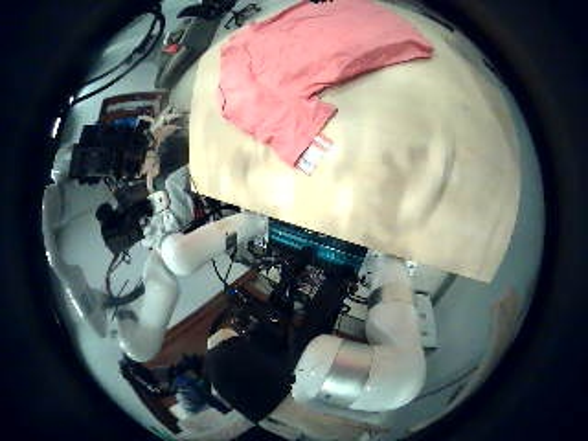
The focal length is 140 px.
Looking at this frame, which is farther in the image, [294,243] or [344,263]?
[294,243]

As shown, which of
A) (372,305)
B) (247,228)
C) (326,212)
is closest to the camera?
(372,305)

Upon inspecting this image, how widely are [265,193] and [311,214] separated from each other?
14.7 centimetres

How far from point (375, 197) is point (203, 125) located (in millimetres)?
669

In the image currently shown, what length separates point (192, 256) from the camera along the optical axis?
0.27 metres

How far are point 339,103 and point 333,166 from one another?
0.440 feet

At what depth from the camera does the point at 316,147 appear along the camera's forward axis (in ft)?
0.91

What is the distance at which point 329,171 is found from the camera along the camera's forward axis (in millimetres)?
281

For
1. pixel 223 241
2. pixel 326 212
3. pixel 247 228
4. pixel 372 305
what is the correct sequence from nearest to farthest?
pixel 372 305 < pixel 326 212 < pixel 223 241 < pixel 247 228

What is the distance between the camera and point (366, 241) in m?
0.28

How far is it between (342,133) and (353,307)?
170.0 cm

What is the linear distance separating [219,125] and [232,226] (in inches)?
14.36

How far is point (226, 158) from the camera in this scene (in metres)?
0.43

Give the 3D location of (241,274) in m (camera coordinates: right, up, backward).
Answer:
(-0.610, -0.740, -1.640)

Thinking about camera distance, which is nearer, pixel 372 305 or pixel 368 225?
pixel 372 305

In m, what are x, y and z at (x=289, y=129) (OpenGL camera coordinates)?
(0.000, 0.194, -0.276)

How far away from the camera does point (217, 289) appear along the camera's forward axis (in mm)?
1342

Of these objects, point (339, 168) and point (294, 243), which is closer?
point (339, 168)

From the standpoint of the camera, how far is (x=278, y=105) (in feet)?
0.90

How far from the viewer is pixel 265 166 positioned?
1.186 feet

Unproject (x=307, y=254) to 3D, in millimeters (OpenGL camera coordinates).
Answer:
(59, -121, -436)

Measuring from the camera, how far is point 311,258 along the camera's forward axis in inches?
17.14

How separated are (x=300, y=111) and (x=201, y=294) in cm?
174.9
